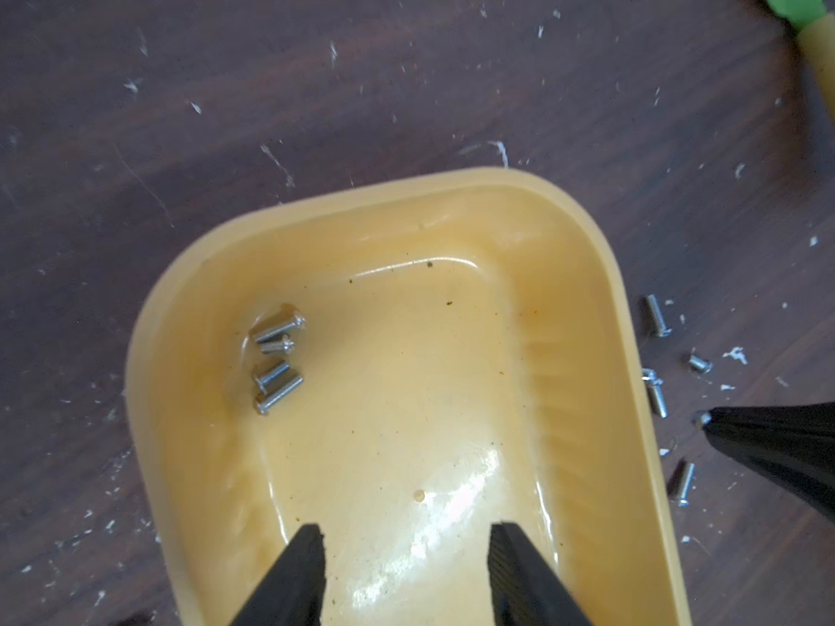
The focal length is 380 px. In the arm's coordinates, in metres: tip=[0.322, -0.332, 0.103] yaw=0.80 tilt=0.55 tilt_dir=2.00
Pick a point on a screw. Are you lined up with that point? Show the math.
Screw: pixel (661, 331)
Spot straight below the gripper: (363, 448)
Error right in the image: about 0.171 m
Error up in the image: about 0.054 m
Image right, in the arm's axes = (cos(yaw), sin(yaw)) = (cos(0.80), sin(0.80)) = (0.697, 0.717)
Image up, in the arm's axes = (-sin(yaw), cos(yaw)) = (-0.717, 0.697)
Move = error right * image right + error up * image up = 0.171 * (0.697, 0.717) + 0.054 * (-0.717, 0.697) = (0.080, 0.160) m
Target = tip + move = (0.322, -0.332) + (0.080, 0.160) = (0.402, -0.172) m
Length of the move = sqrt(0.080^2 + 0.160^2) = 0.179 m
Lined up (within 0.02 m)? 0.179 >= 0.02, so no
